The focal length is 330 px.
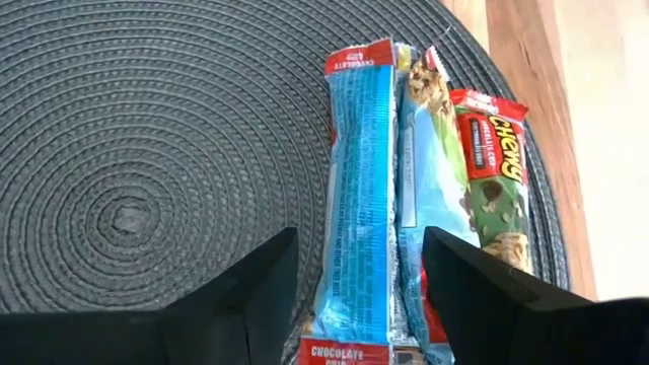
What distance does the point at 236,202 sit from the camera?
0.137m

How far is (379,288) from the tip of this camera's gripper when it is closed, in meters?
0.018

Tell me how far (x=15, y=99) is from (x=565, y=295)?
7.85 inches

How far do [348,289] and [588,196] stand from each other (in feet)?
0.450

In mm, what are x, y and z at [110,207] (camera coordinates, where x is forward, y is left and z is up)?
(129, 87, -10)

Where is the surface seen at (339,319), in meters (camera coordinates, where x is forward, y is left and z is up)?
(0.110, -0.003, -0.046)

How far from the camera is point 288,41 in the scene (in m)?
0.163

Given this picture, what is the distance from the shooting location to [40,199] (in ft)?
0.416

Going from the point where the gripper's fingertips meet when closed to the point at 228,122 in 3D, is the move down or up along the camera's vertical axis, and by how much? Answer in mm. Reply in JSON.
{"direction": "up", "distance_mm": 45}

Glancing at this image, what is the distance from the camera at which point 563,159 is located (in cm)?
16.7

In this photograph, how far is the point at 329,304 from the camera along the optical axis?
0.365 ft

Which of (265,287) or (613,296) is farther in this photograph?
(613,296)

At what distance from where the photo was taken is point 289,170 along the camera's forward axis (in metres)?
0.144

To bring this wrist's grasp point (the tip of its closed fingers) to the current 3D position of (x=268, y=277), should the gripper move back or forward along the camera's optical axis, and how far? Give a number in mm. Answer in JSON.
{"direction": "back", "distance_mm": 38}

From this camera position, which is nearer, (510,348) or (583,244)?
(510,348)

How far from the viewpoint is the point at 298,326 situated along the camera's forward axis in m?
0.126

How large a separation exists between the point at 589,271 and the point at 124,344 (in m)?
0.186

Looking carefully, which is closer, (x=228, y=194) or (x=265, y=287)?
(x=265, y=287)

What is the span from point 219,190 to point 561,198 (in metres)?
0.162

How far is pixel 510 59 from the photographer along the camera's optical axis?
0.181 m

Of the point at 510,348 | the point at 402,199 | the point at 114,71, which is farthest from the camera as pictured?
the point at 114,71

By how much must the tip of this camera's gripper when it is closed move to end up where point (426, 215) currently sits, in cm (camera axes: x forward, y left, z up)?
(0.6, -2.3, 0.7)

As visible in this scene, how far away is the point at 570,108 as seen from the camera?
6.98 inches

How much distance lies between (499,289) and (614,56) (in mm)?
209

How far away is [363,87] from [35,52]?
144 mm

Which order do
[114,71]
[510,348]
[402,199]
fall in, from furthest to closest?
[114,71], [402,199], [510,348]

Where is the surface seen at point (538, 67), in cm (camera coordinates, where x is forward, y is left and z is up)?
(18.2, -11.7, 6.4)
